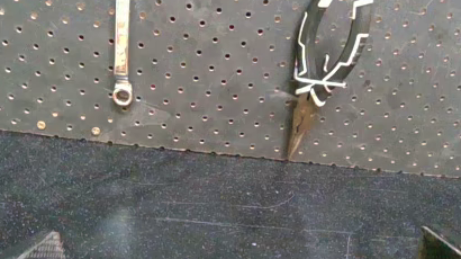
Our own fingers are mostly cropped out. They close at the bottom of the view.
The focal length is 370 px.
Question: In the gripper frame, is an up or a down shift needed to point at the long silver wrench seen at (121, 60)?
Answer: For pointing at the long silver wrench seen at (121, 60), the required vertical shift in gripper coordinates is down.

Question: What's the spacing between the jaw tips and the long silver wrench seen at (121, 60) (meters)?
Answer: Around 0.264m to the long silver wrench seen at (121, 60).

